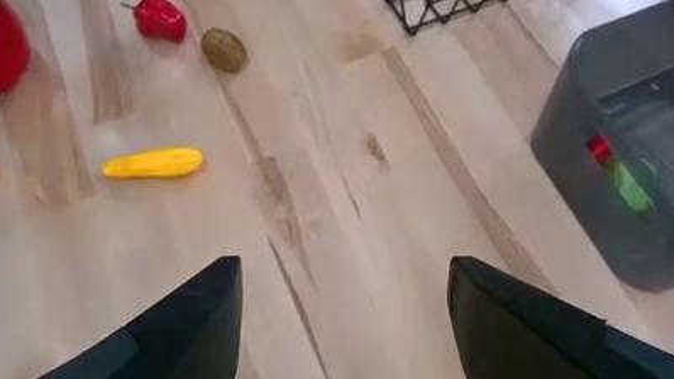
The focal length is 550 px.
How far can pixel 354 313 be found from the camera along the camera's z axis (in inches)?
12.14

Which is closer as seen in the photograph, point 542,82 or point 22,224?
point 22,224

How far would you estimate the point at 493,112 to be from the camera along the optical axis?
1.207 ft

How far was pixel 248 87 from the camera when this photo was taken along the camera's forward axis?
1.205 feet

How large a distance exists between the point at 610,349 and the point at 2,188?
0.35m

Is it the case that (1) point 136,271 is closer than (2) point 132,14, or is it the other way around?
(1) point 136,271

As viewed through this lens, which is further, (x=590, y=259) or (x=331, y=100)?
(x=331, y=100)

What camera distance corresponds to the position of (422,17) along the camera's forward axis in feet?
1.29

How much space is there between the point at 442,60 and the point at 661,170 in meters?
0.15

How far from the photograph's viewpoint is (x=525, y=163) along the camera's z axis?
0.35 metres

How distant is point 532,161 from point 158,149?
232 millimetres

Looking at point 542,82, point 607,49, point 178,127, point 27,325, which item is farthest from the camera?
point 542,82

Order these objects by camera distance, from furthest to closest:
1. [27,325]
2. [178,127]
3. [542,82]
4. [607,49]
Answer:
1. [542,82]
2. [178,127]
3. [607,49]
4. [27,325]

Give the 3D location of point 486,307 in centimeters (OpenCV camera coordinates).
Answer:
(2.4, 1.9, 9.0)

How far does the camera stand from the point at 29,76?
1.190ft

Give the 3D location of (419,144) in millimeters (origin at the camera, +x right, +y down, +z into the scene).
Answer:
(52, -29, 355)

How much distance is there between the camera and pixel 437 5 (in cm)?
40.3

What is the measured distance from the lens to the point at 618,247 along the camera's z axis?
0.31m

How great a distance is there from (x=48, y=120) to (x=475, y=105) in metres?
0.28

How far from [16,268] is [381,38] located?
276 millimetres

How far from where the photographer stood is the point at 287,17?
39.3cm

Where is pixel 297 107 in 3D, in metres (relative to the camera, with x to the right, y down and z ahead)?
(-0.027, -0.054, 0.363)

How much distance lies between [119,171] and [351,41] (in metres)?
0.18
